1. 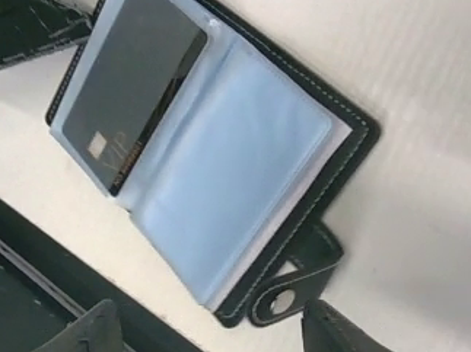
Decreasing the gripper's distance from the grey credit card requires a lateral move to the left.
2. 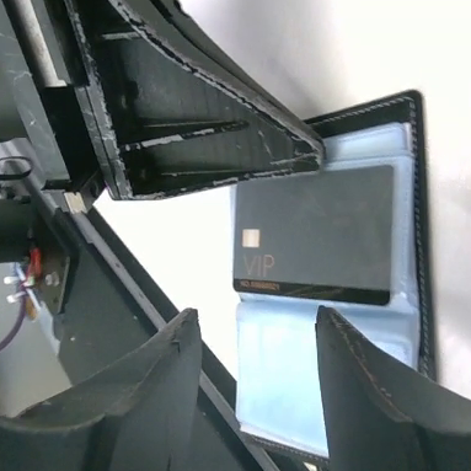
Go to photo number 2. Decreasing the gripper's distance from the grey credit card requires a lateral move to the right.
